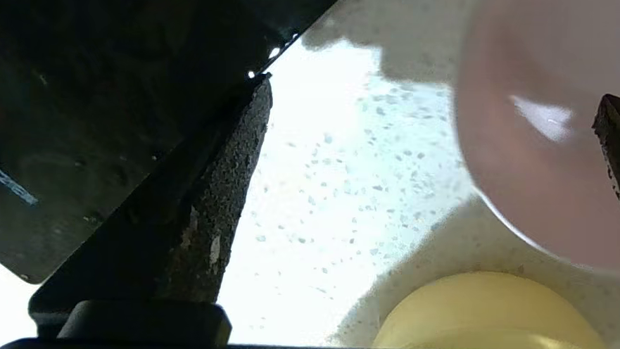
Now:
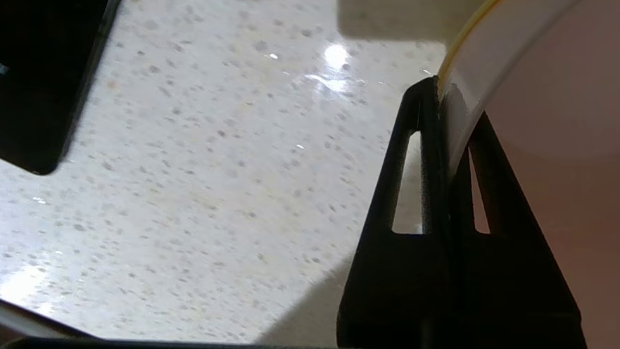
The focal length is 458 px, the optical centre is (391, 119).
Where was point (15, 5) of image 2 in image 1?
[63, 159]
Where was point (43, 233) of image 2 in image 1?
[8, 321]
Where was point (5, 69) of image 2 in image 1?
[33, 199]
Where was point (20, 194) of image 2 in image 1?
[2, 286]
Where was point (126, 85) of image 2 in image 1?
hidden
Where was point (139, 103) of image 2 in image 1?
hidden
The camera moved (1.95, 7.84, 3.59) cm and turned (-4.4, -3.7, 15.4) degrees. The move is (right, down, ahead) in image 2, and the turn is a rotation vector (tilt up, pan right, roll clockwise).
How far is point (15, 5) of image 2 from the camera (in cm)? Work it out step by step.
Match in image 1: (63, 159)
Lens distortion: small
With the camera's turn undone = (63, 159) rotated by (4.4, 3.7, -15.4) degrees = (125, 201)
Parallax in y = 201 - 5 = 196 px
Pixels from centre = 201 - 119 = 82 px
Depth = (focal length * move down - pixels from centre * move ahead) / parallax = (458 * 7.84 - 82 * 3.59) / 196 = (3590.72 - 294.38) / 196 = 3296.34 / 196 = 16.8 cm
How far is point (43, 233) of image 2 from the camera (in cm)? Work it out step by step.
Match in image 1: (8, 321)
Lens distortion: small
With the camera's turn undone = (8, 321) rotated by (4.4, 3.7, -15.4) degrees = (124, 355)
Parallax in y = 355 - 233 = 122 px
Pixels from centre = 355 - 119 = 236 px
Depth = (focal length * move down - pixels from centre * move ahead) / parallax = (458 * 7.84 - 236 * 3.59) / 122 = (3590.72 - 847.24) / 122 = 2743.48 / 122 = 22.5 cm
